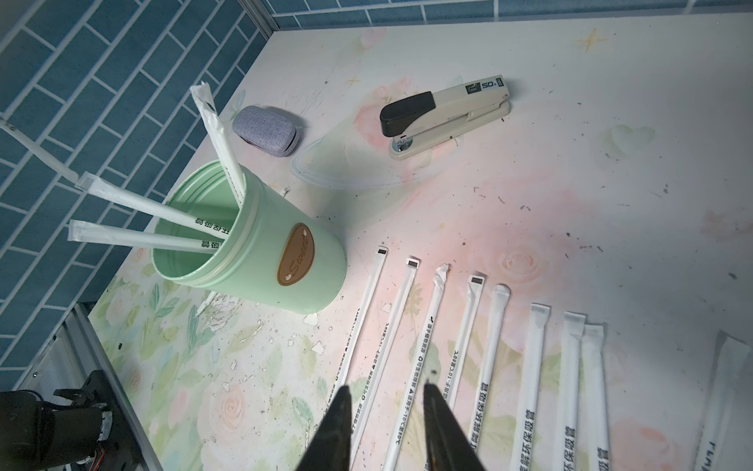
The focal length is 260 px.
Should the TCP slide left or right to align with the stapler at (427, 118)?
Right
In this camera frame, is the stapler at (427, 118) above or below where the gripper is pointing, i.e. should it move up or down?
Up
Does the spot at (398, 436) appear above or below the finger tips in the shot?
Below
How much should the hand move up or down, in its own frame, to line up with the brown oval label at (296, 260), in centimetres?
Down 3.7 centimeters
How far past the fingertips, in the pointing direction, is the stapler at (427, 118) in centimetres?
28.1 centimeters
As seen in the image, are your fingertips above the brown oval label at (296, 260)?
No
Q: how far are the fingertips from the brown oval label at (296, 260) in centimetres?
17.8 centimeters
